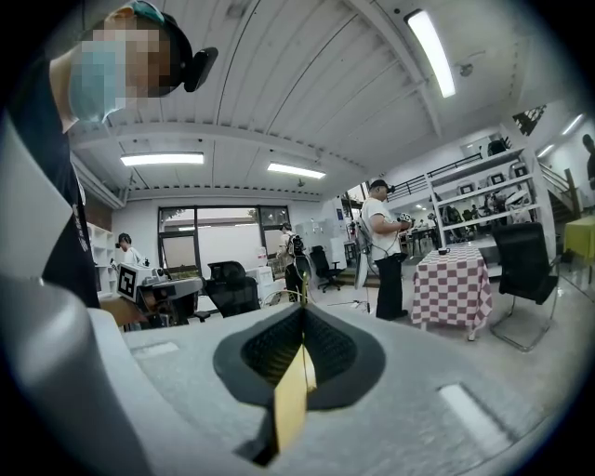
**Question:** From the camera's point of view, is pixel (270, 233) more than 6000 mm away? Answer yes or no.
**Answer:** no

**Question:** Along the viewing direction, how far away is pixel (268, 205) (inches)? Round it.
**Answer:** It's roughly 173 in from the lens.

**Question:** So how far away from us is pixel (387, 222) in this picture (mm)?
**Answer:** It's 1301 mm away.

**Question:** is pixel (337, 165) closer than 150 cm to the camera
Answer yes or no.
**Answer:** no

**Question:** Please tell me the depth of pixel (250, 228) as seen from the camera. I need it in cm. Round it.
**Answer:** Around 402 cm.

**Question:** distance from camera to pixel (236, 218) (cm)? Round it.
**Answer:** Its depth is about 387 cm.

